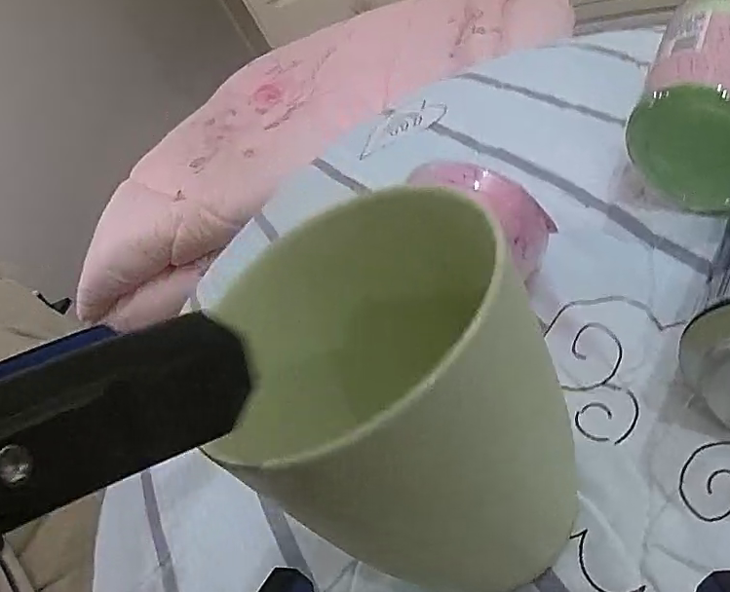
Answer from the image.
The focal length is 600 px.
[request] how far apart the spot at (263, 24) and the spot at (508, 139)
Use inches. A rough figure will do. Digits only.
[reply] 82
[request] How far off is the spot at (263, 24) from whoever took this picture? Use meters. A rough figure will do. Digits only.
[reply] 2.13
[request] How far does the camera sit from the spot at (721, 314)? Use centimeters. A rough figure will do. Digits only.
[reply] 13
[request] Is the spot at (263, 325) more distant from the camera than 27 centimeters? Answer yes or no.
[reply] No
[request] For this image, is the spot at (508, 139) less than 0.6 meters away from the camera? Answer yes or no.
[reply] Yes
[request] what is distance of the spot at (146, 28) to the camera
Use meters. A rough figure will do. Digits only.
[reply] 2.94
